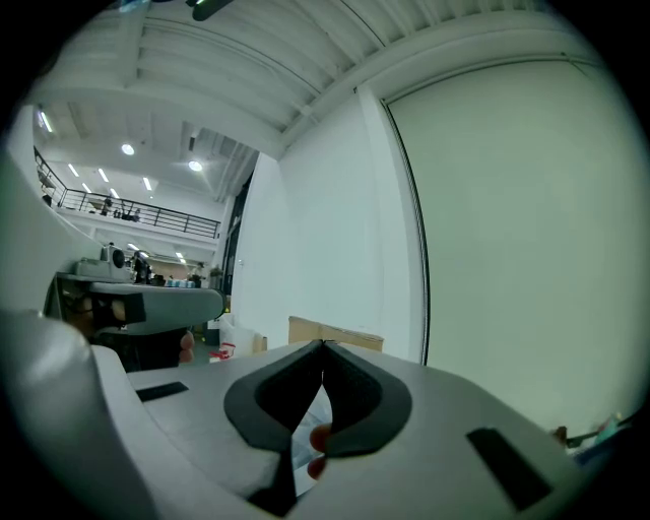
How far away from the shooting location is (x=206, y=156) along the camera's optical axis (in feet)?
12.396

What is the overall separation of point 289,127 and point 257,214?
114.8 centimetres

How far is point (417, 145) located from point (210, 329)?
281.8 centimetres

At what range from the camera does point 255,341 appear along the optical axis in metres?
1.153

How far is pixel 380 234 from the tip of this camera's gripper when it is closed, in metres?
0.588

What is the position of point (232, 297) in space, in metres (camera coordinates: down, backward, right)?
(0.549, -2.033, -1.376)

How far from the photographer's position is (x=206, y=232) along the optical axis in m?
5.151

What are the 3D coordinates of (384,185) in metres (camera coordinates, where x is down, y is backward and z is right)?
(-0.326, -0.600, 0.260)

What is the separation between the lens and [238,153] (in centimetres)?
387.4

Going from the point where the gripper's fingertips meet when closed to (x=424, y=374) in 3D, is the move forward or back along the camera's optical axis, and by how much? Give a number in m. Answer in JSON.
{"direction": "back", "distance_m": 0.052}

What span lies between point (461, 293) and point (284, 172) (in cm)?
178.2

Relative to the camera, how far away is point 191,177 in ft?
14.149

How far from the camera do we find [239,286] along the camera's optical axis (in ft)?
6.091

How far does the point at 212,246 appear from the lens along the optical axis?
5.225 metres

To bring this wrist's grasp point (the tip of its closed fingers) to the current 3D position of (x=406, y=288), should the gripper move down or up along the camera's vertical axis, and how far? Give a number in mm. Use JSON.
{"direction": "down", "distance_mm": 42}

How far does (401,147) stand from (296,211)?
862 mm

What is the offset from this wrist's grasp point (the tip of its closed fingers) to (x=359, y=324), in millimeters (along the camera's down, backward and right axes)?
(216, -494, 150)

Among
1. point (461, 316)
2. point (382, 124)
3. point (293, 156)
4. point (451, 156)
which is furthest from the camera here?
point (293, 156)

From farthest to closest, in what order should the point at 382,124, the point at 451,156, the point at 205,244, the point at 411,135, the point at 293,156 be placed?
the point at 205,244 > the point at 293,156 > the point at 411,135 > the point at 382,124 > the point at 451,156

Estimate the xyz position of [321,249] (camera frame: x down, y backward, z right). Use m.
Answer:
(-0.061, -0.854, -0.018)

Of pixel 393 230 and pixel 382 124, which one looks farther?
pixel 382 124

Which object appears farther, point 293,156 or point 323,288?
point 293,156

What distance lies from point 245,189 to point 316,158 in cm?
468.4

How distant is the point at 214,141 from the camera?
132.47 inches

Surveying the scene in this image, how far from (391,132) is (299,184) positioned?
0.800 m

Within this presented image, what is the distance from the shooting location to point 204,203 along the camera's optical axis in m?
5.203

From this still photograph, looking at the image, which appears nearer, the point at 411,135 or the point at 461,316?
the point at 461,316
